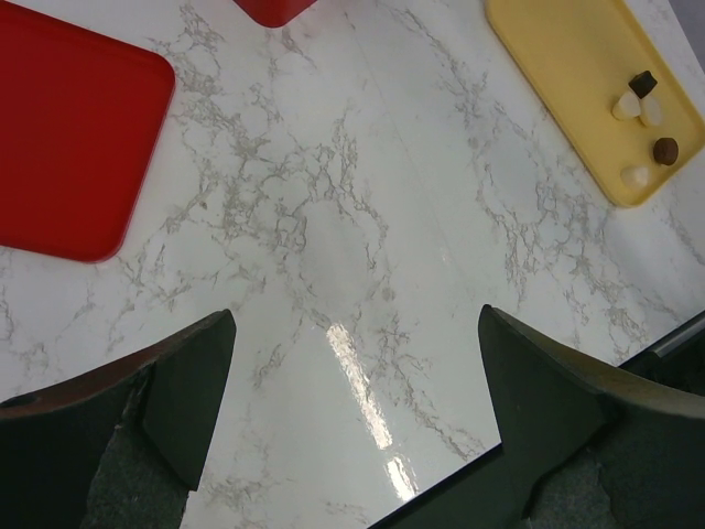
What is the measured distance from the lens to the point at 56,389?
0.269 ft

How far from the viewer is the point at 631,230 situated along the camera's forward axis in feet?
1.666

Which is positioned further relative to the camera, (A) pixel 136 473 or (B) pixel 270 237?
(B) pixel 270 237

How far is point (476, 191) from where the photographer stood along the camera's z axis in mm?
448

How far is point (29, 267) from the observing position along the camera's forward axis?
12.21 inches

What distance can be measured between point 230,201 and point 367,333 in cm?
16.4

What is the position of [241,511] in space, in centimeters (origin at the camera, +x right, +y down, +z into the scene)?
(-8.8, 18.5, 32.2)

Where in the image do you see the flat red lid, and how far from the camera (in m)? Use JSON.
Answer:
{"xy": [66, 143], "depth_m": 0.331}

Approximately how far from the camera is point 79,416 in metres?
0.067

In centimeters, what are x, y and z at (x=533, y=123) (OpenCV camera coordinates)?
(20.1, -16.3, 49.2)

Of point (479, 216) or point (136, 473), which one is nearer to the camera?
point (136, 473)

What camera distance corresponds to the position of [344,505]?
1.134 feet

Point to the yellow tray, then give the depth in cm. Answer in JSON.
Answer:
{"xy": [562, 66], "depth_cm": 52.4}

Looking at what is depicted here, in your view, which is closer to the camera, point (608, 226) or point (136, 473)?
point (136, 473)

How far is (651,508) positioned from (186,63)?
0.428 metres

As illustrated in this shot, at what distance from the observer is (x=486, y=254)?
0.436 metres

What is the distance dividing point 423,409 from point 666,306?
0.337m

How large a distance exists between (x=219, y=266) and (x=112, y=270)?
7.8 cm

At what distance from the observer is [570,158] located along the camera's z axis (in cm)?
49.9
